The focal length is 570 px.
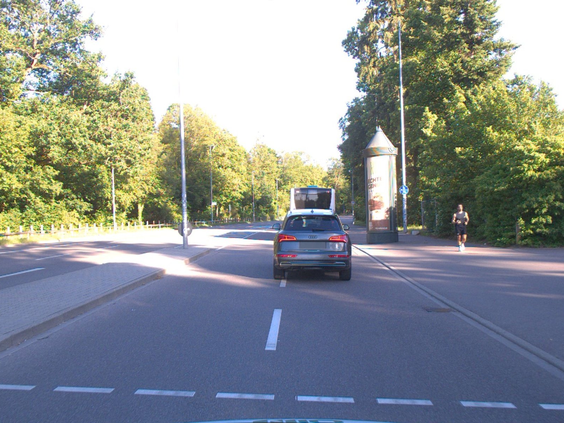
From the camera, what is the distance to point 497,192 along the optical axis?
22.5 m

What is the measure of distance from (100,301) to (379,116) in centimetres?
4379

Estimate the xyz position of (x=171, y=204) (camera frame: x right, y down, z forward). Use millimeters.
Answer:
(-15603, -925, 79605)

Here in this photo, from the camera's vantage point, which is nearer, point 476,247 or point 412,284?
point 412,284

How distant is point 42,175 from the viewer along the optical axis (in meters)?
45.6

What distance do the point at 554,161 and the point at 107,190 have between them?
46.8 meters

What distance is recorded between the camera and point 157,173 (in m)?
69.0

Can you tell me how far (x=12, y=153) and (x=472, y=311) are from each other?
41.2 metres

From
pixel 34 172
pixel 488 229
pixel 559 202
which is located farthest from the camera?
pixel 34 172

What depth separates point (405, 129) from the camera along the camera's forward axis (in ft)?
142

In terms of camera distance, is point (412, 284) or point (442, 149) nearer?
point (412, 284)

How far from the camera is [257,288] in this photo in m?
12.4

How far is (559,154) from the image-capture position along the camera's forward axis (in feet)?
69.9

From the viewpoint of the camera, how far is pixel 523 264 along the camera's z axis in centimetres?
1588

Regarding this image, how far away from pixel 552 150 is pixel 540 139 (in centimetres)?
165

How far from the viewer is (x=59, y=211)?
49.7 metres

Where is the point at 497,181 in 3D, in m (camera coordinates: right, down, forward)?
(8.45, -1.11, 22.56)

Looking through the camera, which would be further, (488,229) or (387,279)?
(488,229)

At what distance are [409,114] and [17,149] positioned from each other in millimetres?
29687

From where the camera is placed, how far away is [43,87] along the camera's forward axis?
6276 cm

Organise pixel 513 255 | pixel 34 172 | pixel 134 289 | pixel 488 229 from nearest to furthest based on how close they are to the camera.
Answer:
pixel 134 289, pixel 513 255, pixel 488 229, pixel 34 172

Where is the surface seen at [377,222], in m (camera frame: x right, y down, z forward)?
(4.60, 0.53, 27.57)

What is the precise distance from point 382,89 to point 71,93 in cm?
3539
